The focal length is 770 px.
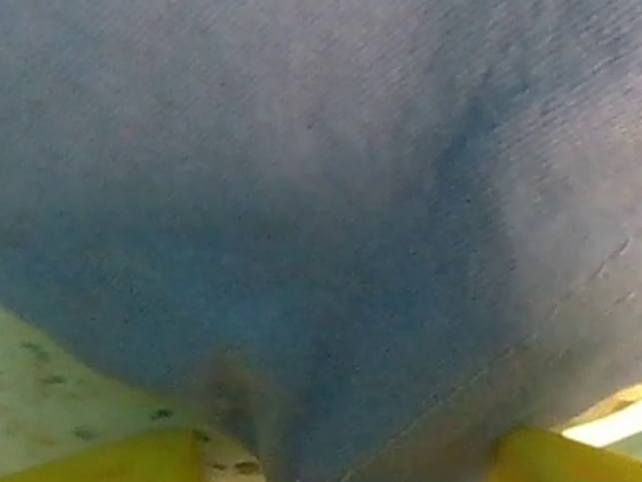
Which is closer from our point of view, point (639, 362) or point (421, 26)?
point (421, 26)

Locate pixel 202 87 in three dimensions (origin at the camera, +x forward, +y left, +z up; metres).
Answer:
(0.072, 0.011, 0.014)

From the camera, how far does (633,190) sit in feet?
0.261

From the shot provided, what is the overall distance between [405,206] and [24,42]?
0.040 m

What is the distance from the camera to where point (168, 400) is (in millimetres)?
87

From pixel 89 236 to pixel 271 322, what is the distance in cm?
2.1

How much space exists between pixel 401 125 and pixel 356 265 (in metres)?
0.016

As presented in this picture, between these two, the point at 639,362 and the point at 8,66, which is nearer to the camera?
the point at 8,66

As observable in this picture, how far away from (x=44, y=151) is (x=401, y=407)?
0.046 m

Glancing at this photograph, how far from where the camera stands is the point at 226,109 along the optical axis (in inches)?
2.87

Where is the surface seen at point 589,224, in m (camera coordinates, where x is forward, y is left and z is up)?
(0.080, -0.028, 0.002)

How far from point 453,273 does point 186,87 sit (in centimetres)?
3.3

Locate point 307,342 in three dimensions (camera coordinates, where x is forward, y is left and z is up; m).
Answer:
(0.085, 0.001, -0.011)

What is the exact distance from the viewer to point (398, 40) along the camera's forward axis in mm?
71

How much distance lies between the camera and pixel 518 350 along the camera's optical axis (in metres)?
0.085

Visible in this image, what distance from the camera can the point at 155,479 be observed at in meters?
0.078

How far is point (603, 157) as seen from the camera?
7.7 cm

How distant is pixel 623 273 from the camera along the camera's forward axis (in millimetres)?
84

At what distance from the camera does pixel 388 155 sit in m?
0.077
